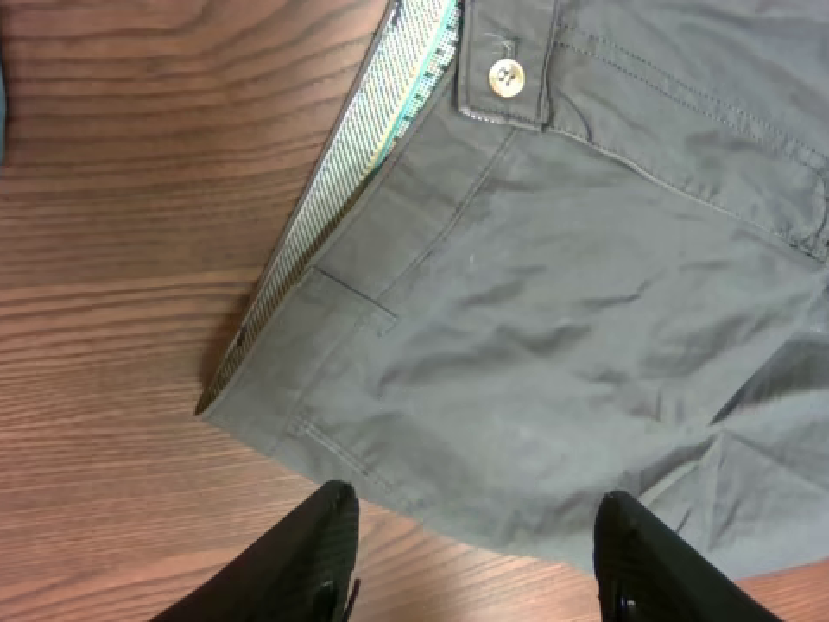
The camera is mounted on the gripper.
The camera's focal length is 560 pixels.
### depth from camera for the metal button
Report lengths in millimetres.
approximately 237 mm

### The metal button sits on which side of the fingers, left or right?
right

